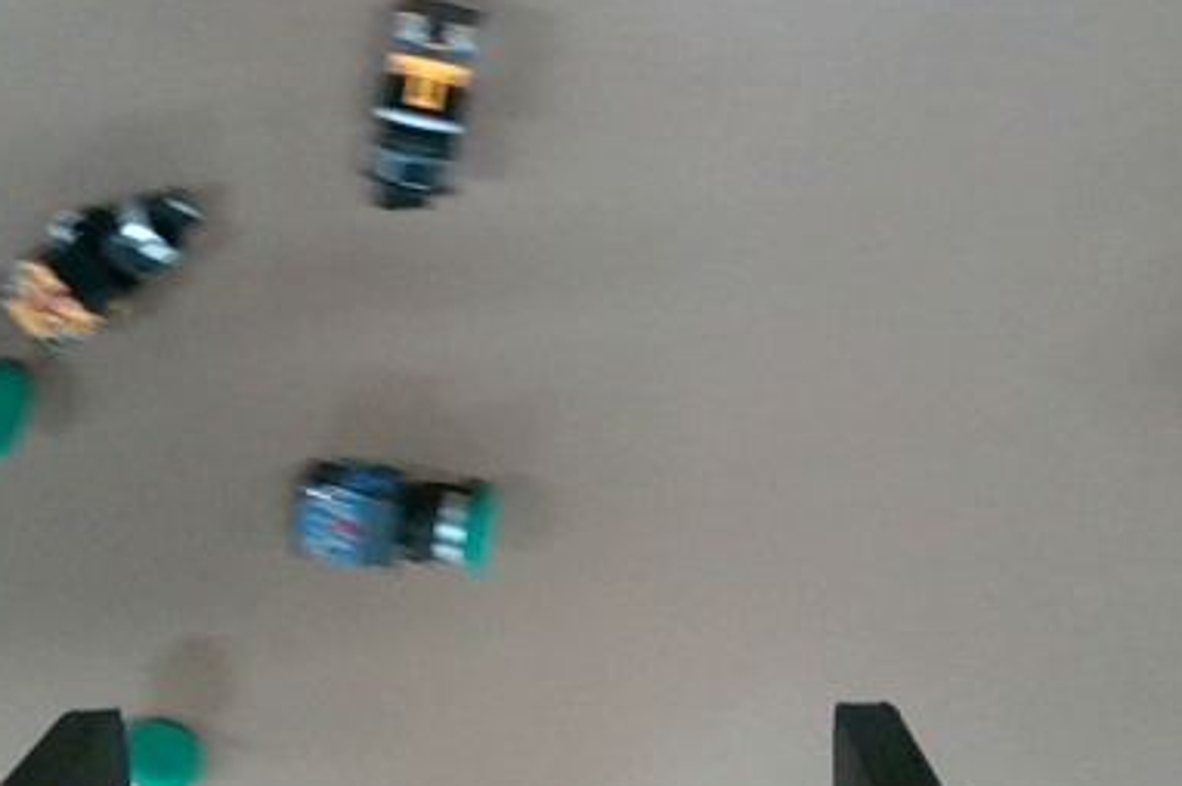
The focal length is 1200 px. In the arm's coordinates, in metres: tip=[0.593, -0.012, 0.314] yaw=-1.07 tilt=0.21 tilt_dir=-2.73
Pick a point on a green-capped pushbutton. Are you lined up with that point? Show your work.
Green-capped pushbutton: pixel (165, 756)
Going straight down, the gripper lands at: (538, 180)
Error right in the picture ≈ -0.171 m
Error up in the picture ≈ -0.256 m
Picture right, in the arm's axes = (cos(yaw), sin(yaw)) = (cos(-1.07), sin(-1.07)) = (0.480, -0.877)
Picture up, in the arm's axes = (-sin(yaw), cos(yaw)) = (0.877, 0.480)
Move = error right · picture right + error up · picture up = -0.171 · (0.480, -0.877) + (-0.256) · (0.877, 0.480) = (-0.307, 0.027) m
New position = tip + move = (0.593, -0.012) + (-0.307, 0.027) = (0.286, 0.015) m
Distance to move = √((-0.307)² + 0.027²) = 0.308 m
Lined up (within 0.02 m)? 0.308 ≥ 0.02, so no
